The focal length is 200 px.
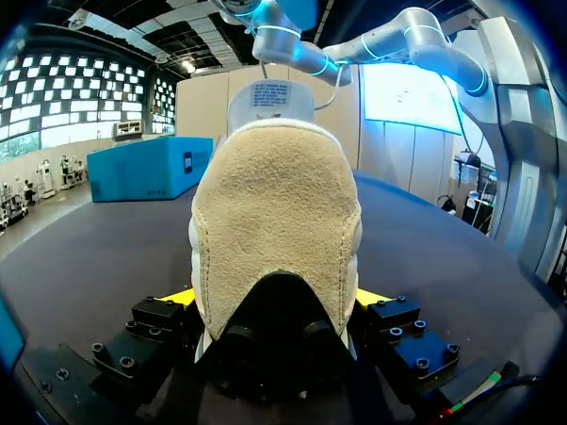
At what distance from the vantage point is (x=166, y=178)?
14.76 inches

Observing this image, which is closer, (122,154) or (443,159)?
(122,154)

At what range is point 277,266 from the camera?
0.212 ft

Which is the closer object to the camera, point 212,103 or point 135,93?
point 212,103

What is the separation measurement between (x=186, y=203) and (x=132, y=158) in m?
0.181

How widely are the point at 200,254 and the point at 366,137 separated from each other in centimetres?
233.0

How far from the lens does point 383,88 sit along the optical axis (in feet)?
5.075

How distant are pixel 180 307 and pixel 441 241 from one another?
0.326 m

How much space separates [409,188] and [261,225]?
8.946 feet

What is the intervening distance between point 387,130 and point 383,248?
228.4 cm

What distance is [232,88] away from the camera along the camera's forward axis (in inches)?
82.55

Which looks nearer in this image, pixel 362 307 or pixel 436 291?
pixel 362 307

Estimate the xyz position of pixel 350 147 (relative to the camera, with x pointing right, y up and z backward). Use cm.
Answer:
(75.6, 72.4, -205.7)

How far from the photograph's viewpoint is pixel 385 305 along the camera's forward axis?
0.248ft

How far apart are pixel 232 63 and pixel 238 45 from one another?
3.021ft

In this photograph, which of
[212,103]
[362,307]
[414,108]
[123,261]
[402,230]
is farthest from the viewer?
[212,103]

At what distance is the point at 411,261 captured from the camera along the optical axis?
0.627ft

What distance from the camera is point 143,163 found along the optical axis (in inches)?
13.99

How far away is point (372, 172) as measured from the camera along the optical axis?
7.033 feet

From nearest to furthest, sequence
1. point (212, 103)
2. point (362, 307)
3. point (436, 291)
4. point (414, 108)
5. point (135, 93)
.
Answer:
point (362, 307) → point (436, 291) → point (414, 108) → point (212, 103) → point (135, 93)

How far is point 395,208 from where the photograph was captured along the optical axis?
1.226 feet

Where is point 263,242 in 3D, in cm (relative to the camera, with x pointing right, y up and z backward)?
(-0.7, -1.0, -6.4)

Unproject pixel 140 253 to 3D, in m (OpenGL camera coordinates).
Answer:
(-0.169, -0.048, -0.189)
